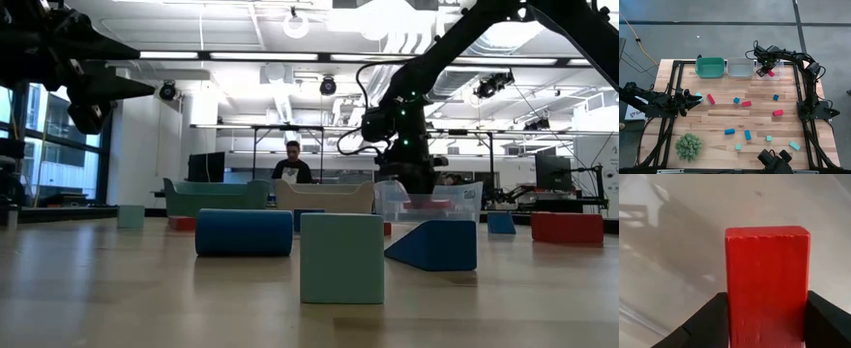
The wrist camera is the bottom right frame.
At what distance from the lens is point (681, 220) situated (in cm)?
12.6

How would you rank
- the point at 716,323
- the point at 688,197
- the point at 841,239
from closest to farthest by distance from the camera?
1. the point at 716,323
2. the point at 688,197
3. the point at 841,239

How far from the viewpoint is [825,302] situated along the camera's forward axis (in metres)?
0.09

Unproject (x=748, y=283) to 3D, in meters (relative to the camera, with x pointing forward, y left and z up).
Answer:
(0.088, -0.004, -0.008)

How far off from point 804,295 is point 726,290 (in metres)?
0.06

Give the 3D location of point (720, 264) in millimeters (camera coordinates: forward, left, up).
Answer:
(137, 7, -2)

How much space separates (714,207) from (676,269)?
1.44 inches

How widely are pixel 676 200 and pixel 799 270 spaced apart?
0.07m

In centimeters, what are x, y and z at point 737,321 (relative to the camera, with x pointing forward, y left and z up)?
(9.2, -0.1, -2.1)

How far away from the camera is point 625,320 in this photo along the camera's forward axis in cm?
13.9

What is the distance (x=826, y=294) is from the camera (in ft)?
0.51

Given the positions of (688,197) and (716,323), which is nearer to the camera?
(716,323)

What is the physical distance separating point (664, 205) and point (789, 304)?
0.240 feet

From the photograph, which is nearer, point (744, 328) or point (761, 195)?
point (744, 328)

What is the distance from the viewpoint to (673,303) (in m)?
0.14

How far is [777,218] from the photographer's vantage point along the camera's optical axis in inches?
5.27

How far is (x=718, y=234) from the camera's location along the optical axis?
5.19 inches

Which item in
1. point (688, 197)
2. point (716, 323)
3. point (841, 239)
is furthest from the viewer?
point (841, 239)

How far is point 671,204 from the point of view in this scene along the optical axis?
4.85 inches

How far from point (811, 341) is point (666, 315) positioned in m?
0.08

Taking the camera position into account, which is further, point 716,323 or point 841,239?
point 841,239

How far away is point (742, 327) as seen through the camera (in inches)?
3.63

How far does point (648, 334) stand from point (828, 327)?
0.10 metres
